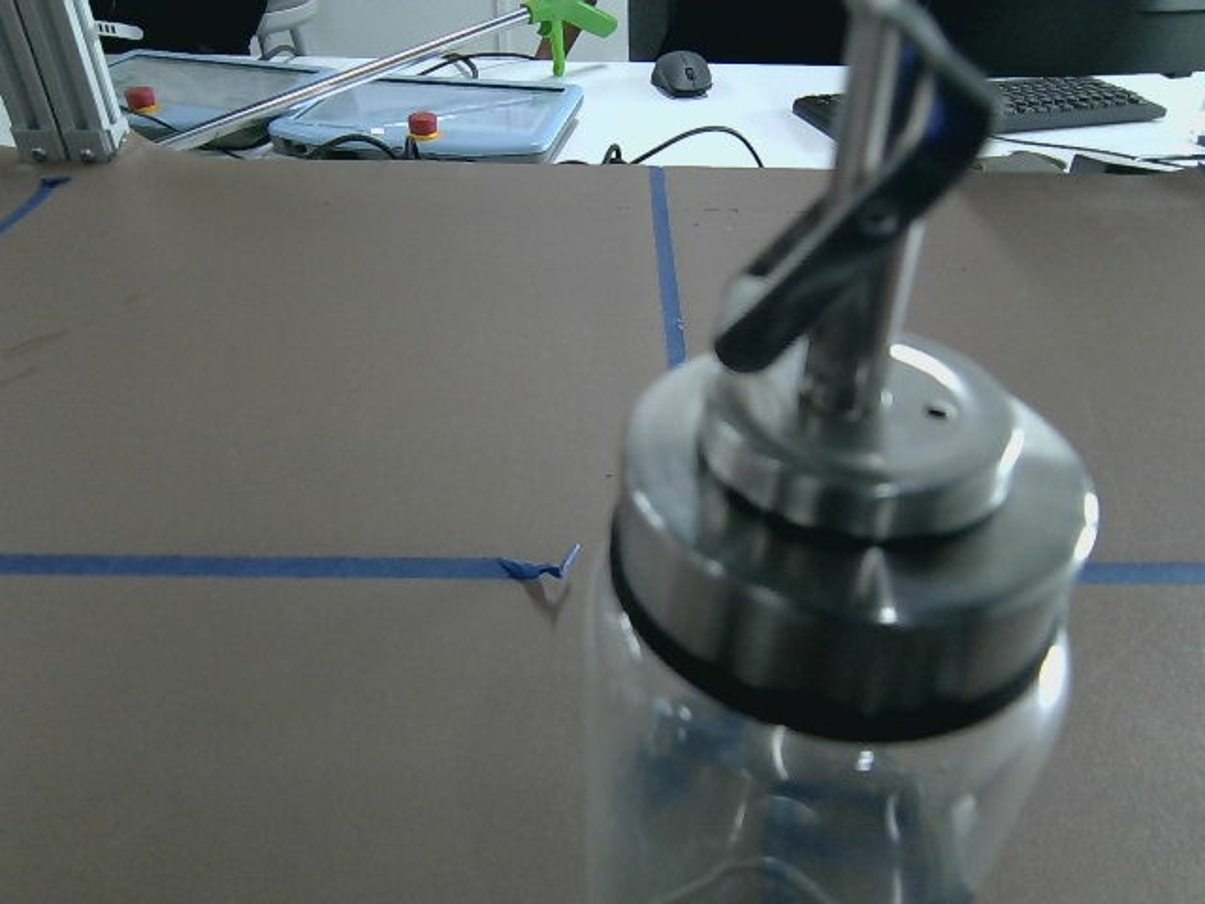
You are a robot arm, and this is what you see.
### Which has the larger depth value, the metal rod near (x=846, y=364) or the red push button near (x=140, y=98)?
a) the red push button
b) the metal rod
a) the red push button

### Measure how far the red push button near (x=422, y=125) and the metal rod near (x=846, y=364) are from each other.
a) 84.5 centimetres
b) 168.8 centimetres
a) 84.5 centimetres

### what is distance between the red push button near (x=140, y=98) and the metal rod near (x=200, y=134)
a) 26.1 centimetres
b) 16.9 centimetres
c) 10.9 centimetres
c) 10.9 centimetres

